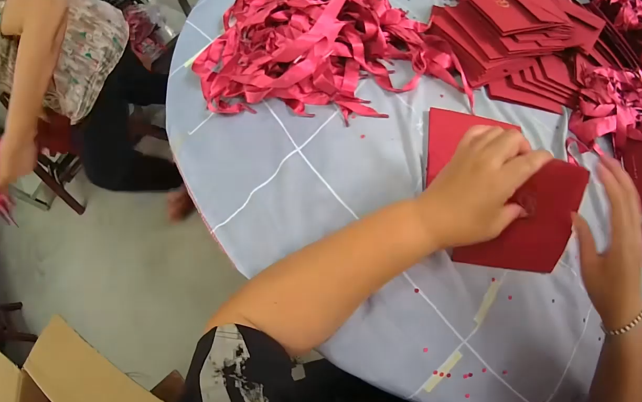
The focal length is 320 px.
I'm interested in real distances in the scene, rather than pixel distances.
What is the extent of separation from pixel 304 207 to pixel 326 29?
25.1cm

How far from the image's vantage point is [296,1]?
42.1cm

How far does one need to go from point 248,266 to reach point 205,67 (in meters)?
0.33

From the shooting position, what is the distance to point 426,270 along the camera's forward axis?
1.136ft

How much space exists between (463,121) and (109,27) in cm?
83.8

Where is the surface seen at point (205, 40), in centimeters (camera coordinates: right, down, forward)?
(-21.8, -30.9, 53.6)

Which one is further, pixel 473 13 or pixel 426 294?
pixel 473 13

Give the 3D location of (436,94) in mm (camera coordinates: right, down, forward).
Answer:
(168, -157, 432)

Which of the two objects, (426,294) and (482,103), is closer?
(426,294)

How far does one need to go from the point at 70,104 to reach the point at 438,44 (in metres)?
0.85

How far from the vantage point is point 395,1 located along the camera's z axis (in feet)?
1.72

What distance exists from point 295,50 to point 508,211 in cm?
32.9

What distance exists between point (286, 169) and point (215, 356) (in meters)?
0.24

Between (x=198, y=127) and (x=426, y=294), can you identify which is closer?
(x=426, y=294)

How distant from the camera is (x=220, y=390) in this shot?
8.06 inches

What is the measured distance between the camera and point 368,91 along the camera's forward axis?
446 millimetres

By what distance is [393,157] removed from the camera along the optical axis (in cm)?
40.1

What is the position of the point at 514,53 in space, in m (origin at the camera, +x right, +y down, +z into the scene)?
(0.281, -0.218, 0.374)

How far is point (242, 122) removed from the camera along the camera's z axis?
445 millimetres

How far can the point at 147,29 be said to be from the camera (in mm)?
1636

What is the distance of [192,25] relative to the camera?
22.06 inches
